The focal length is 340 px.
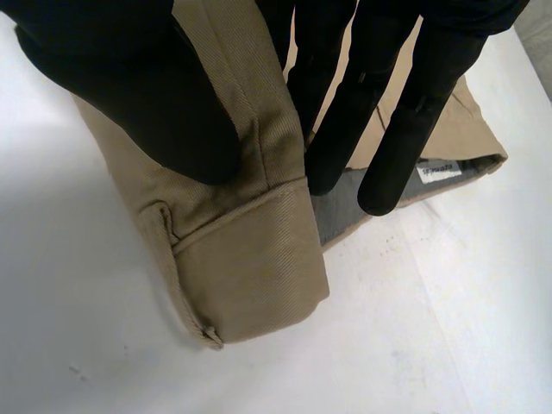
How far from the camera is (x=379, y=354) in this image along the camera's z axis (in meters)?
0.190

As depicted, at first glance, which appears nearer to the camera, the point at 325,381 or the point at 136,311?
the point at 136,311

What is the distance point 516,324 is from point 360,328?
0.592ft

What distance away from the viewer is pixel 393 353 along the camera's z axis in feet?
0.643

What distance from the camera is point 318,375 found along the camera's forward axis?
16.5 centimetres

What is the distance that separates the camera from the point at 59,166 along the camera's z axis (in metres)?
0.134

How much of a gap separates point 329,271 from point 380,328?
4.7 cm

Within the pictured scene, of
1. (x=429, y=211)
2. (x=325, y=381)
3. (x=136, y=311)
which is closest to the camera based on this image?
(x=136, y=311)

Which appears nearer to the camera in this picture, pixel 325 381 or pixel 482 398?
pixel 325 381

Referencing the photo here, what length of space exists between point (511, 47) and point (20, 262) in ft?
2.305

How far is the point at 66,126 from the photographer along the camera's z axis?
140 millimetres

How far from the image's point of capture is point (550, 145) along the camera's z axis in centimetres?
49.3

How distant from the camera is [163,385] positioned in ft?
0.425

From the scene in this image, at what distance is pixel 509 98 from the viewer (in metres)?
0.453

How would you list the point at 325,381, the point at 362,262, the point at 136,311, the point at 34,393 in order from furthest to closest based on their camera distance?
the point at 362,262, the point at 325,381, the point at 136,311, the point at 34,393

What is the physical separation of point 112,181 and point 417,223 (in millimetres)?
203

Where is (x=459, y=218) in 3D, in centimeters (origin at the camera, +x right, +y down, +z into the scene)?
(15.5, 1.2, 28.1)

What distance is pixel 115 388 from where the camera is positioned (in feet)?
0.400

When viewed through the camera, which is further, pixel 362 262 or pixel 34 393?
pixel 362 262

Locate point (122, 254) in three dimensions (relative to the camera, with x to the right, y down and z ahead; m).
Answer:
(-0.060, 0.020, 0.136)

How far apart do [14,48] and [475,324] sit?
31.7cm

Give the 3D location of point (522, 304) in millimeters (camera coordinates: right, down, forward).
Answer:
(218, 87, 294)

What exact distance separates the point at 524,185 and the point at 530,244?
0.078 meters
